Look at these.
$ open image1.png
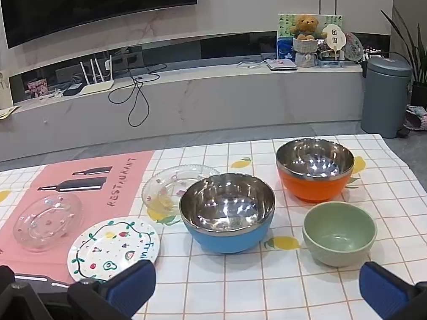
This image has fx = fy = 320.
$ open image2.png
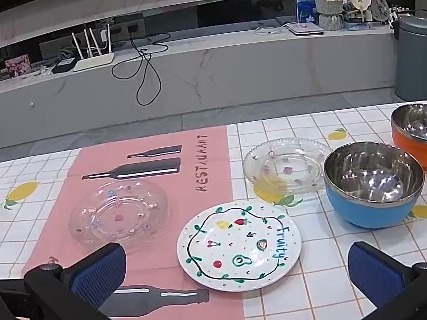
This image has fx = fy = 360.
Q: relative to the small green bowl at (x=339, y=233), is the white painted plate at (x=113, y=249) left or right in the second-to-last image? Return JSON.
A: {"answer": "left"}
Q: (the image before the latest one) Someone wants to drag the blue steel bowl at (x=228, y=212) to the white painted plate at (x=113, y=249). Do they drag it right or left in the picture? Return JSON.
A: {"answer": "left"}
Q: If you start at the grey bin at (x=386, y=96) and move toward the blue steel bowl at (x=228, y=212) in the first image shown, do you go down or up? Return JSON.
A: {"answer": "down"}
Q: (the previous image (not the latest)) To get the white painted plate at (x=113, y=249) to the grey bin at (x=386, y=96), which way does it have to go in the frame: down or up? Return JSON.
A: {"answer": "up"}
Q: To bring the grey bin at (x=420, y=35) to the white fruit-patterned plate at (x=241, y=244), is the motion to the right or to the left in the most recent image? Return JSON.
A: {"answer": "left"}
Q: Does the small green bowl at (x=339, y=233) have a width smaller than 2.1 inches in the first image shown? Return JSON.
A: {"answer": false}
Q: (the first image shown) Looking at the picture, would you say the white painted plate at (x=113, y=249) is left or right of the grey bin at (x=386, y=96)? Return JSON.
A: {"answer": "left"}
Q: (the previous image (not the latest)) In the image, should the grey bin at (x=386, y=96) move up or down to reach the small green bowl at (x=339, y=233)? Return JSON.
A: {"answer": "down"}
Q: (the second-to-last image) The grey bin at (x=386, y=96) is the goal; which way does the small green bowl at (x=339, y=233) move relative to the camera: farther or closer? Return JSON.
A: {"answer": "farther"}
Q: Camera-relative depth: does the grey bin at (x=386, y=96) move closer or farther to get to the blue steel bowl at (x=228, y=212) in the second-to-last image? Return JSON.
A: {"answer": "closer"}
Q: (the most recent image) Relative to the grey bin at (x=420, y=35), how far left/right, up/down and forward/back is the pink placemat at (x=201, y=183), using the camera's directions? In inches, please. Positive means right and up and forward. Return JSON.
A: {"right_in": -35.6, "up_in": -24.0, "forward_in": -34.7}
